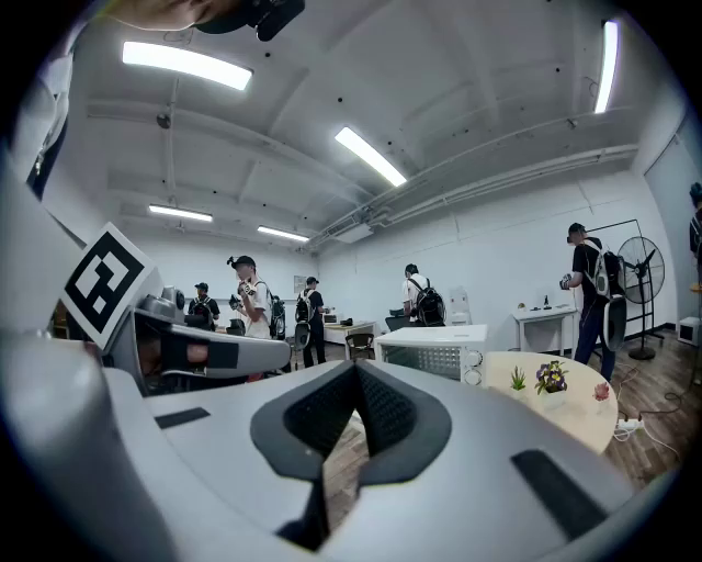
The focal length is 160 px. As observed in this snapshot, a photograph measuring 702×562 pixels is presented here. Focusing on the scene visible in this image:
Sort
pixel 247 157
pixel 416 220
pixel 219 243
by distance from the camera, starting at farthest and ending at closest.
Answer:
pixel 219 243 → pixel 416 220 → pixel 247 157

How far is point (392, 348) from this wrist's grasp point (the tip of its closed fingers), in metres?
0.677

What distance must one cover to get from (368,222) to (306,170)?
161.4cm

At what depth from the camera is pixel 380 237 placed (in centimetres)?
391.7

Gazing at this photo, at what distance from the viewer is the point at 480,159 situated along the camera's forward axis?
210.3 cm

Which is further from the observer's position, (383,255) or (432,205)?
(383,255)

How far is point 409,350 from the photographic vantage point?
79.7 centimetres

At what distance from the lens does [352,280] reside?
439.0cm

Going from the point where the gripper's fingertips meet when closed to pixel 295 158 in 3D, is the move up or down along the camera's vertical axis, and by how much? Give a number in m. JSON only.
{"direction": "up", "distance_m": 1.916}

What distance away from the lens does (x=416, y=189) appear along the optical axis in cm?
296.2

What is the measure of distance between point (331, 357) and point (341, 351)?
1.267 ft

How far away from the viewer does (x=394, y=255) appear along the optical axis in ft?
11.838

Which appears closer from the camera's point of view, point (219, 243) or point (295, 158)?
point (295, 158)

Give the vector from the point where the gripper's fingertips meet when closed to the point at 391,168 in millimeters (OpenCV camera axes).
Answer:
(474, -1494, 1810)

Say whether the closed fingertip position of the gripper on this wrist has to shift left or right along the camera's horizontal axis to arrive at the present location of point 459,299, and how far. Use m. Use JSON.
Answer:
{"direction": "right", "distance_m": 1.761}

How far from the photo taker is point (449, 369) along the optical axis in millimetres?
648

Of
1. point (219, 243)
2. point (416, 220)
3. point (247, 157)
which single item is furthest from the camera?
point (219, 243)

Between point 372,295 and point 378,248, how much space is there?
1143mm

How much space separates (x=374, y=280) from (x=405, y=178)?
2.348 meters

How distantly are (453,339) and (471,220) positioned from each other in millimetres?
2973

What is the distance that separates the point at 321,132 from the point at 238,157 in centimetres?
139.9

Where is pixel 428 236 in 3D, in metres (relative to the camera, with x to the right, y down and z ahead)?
(1.454, -0.833, 3.097)

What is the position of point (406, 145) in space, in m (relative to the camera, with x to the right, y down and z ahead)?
(0.845, -2.206, 2.251)

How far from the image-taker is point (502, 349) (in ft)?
6.516

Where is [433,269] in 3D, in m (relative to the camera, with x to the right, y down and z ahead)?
(1.495, -0.168, 2.982)

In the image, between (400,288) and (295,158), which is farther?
(400,288)

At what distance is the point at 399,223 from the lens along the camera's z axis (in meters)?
3.569
